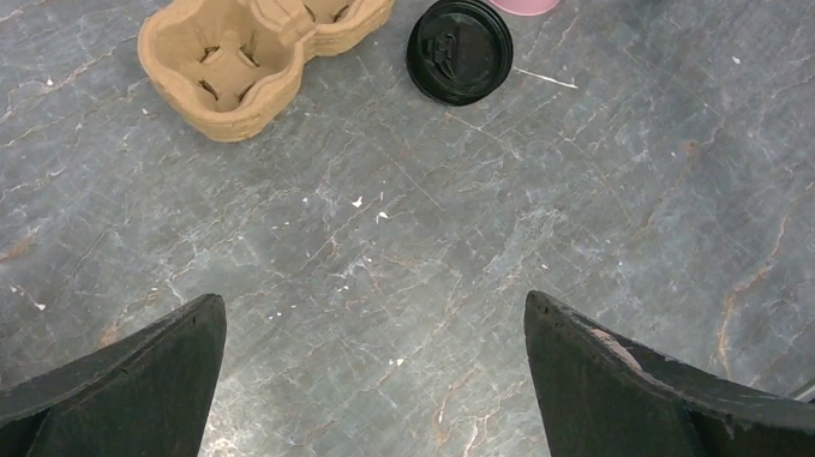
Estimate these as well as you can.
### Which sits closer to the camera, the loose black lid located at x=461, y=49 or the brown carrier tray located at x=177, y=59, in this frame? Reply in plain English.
Between the loose black lid located at x=461, y=49 and the brown carrier tray located at x=177, y=59, the one that comes first in depth is the brown carrier tray.

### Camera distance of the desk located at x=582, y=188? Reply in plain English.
The distance from the camera to the desk located at x=582, y=188 is 0.504 m.

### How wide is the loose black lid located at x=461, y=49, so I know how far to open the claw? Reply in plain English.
Width-wise, the loose black lid located at x=461, y=49 comes in at 0.100 m.

